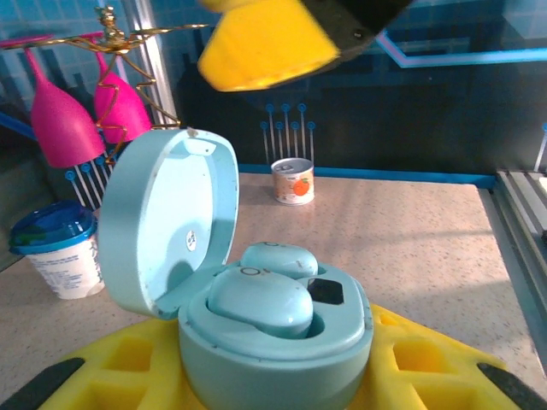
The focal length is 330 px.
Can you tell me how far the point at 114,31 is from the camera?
1.410ft

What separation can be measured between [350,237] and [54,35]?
1.977 feet

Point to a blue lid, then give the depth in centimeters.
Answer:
(55, 248), 38.5 centimeters

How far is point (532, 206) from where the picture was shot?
20.44 inches

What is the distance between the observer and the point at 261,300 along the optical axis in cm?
6.2

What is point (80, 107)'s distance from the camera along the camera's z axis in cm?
48.7

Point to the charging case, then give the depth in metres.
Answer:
(273, 342), 0.056 metres

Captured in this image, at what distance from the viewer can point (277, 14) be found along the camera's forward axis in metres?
0.15

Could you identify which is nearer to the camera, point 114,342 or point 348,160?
point 114,342

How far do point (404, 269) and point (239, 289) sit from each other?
15.94 inches

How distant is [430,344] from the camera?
0.223ft

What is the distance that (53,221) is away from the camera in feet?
1.36

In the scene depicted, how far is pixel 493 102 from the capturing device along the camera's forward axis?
583mm

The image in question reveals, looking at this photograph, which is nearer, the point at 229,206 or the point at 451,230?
the point at 229,206

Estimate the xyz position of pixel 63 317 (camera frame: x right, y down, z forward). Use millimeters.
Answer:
(-263, 142, 413)

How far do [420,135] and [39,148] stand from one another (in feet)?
2.28

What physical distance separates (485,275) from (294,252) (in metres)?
0.41

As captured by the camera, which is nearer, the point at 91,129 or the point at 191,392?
the point at 191,392

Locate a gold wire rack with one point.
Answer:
(112, 39)

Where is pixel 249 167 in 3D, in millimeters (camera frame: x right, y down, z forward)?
(-57, -89, 807)
